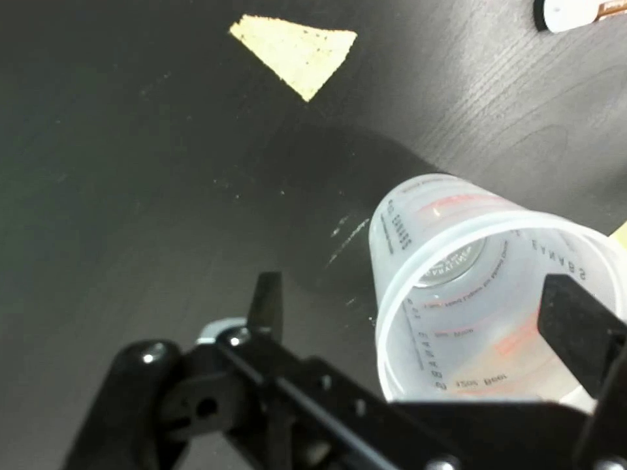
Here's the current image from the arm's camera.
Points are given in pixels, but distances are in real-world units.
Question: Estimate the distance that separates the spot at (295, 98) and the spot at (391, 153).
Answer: 5.7cm.

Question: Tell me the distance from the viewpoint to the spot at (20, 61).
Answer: 22.7cm.

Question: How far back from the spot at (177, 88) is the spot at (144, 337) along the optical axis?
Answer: 5.1cm.

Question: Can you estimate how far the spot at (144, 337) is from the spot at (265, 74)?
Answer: 16.7cm.

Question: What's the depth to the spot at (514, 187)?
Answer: 25.9cm.

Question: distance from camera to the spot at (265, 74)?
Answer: 23.3cm.

